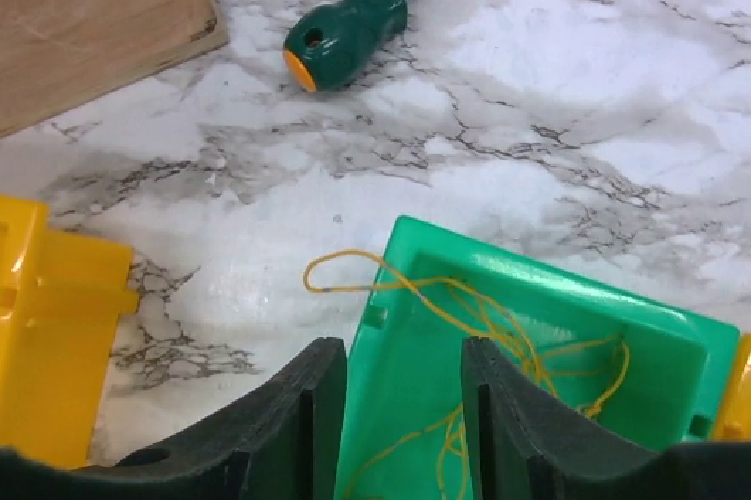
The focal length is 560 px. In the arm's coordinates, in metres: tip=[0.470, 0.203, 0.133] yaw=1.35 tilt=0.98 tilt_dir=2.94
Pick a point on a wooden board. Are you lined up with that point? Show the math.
Wooden board: pixel (67, 6)
Spot straight below the gripper: (420, 345)
Offset right in the image: about -0.168 m
Offset up in the image: about 0.165 m
Image right, in the arm's axes = (cos(yaw), sin(yaw)) = (cos(1.35), sin(1.35)) = (0.219, 0.976)
Image up, in the arm's axes = (-sin(yaw), cos(yaw)) = (-0.976, 0.219)
Move = offset right * image right + offset up * image up = -0.168 * (0.219, 0.976) + 0.165 * (-0.976, 0.219) = (-0.198, -0.128) m
New position = tip + move = (0.470, 0.203) + (-0.198, -0.128) = (0.272, 0.075) m
Length of the move = sqrt((-0.198)^2 + (-0.128)^2) = 0.236 m
Lined up (within 0.02 m)? 0.236 >= 0.02, so no
